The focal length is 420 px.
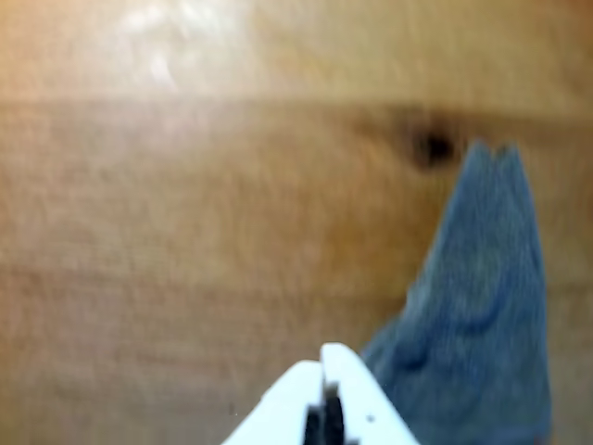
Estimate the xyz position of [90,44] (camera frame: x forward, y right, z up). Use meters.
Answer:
(0.186, -0.102, 0.086)

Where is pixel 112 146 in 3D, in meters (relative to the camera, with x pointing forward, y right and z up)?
(0.179, -0.080, 0.029)

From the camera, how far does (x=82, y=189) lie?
0.176 meters

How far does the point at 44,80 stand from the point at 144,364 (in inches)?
5.94

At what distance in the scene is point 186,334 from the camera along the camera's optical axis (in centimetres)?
16.9

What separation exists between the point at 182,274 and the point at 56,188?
0.075 m

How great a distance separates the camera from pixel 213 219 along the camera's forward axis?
0.577 feet

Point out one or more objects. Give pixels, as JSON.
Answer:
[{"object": "knot", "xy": [433, 146]}]

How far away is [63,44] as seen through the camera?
18.5cm

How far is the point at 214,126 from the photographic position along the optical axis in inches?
7.14

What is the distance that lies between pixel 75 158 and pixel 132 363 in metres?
0.098

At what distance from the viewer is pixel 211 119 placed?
18.2 cm

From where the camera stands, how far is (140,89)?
183mm

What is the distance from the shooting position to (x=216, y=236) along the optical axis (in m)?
0.175

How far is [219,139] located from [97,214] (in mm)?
64
